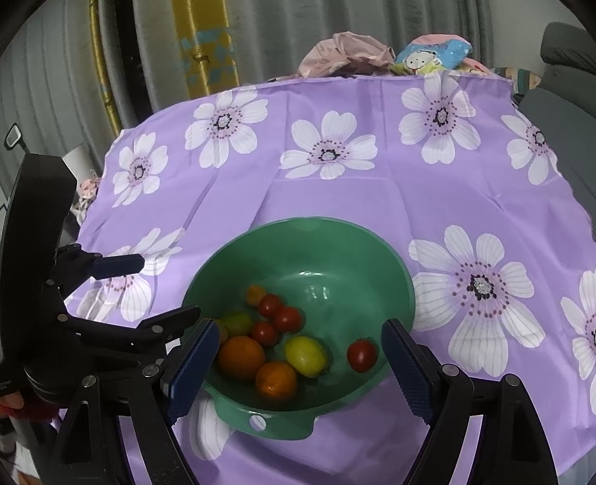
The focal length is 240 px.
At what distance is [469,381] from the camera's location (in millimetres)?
55

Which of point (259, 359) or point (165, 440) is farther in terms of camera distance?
point (259, 359)

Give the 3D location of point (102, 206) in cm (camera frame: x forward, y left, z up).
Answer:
(61.2, 65.6, 13.3)

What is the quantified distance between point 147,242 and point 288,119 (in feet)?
1.446

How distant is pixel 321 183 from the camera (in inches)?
18.62

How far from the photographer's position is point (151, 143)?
0.603 meters

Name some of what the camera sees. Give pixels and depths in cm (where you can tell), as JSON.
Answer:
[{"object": "purple cloth", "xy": [343, 199], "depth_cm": 42.1}, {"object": "cartoon-print cushion", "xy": [433, 57]}, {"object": "yellow-green lemon", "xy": [306, 356], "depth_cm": 19.0}, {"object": "green bowl", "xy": [397, 269], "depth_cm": 19.5}, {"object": "small orange-yellow fruit", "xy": [255, 294], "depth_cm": 26.7}]

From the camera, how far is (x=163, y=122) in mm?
593

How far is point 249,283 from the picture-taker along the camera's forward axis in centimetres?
27.9

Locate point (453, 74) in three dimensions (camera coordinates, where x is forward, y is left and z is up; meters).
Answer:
(0.375, -0.360, 0.401)

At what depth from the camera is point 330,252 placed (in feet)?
0.883

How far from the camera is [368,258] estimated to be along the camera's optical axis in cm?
23.7

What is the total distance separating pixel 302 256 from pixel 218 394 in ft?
0.601

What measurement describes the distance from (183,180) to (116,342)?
1.937 feet

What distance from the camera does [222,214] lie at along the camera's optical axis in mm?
435

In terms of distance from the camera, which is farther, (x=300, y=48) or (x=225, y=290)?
(x=300, y=48)

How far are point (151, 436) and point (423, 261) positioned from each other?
0.332m

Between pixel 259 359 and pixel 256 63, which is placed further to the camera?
pixel 256 63
